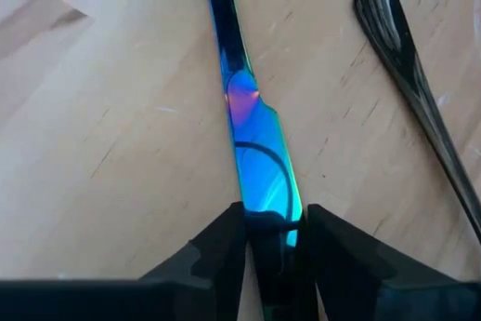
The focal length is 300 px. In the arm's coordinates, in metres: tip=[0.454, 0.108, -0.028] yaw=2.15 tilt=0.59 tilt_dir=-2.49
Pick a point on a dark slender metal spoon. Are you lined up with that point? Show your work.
Dark slender metal spoon: at (427, 103)
Spot straight below the gripper: (278, 217)
Offset right in the image ≈ 0.048 m
Offset up in the image ≈ 0.035 m
Image right, in the arm's axes = (cos(yaw), sin(yaw)) = (cos(2.15), sin(2.15)) = (-0.547, 0.837)
Image up, in the arm's axes = (-sin(yaw), cos(yaw)) = (-0.837, -0.547)
Move = offset right × image right + offset up × image up = 0.048 × (-0.547, 0.837) + 0.035 × (-0.837, -0.547) = (-0.056, 0.021) m
New position = tip + move = (0.454, 0.108) + (-0.056, 0.021) = (0.398, 0.129) m
Distance to move = √((-0.056)² + 0.021²) = 0.060 m
Lined up (within 0.02 m)? 0.060 ≥ 0.02, so no
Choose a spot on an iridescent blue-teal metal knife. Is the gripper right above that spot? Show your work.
Iridescent blue-teal metal knife: at (255, 158)
Spot straight below the gripper: (278, 217)
Offset right in the image ≈ -0.007 m
Offset up in the image ≈ 0.018 m
Image right, in the arm's axes = (cos(yaw), sin(yaw)) = (cos(2.15), sin(2.15)) = (-0.547, 0.837)
Image up, in the arm's axes = (-sin(yaw), cos(yaw)) = (-0.837, -0.547)
Move = offset right × image right + offset up × image up = -0.007 × (-0.547, 0.837) + 0.018 × (-0.837, -0.547) = (-0.011, -0.016) m
New position = tip + move = (0.454, 0.108) + (-0.011, -0.016) = (0.443, 0.092) m
Distance to move = √((-0.011)² + (-0.016)²) = 0.019 m
Lined up (within 0.02 m)? 0.019 < 0.02, so yes
